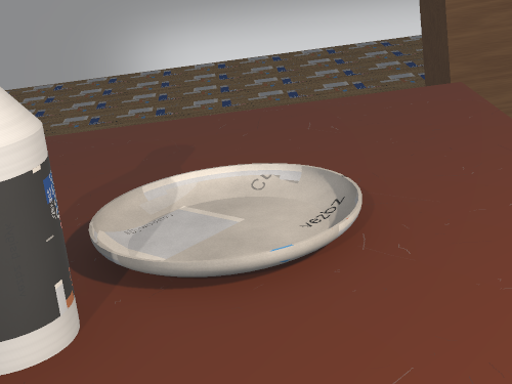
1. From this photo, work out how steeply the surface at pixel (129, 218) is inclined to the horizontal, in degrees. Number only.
28
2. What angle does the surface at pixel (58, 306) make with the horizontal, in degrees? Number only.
90
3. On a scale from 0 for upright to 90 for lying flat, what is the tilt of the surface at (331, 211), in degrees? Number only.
70
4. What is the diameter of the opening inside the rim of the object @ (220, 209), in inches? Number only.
5.8
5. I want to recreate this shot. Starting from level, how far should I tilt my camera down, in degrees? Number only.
19
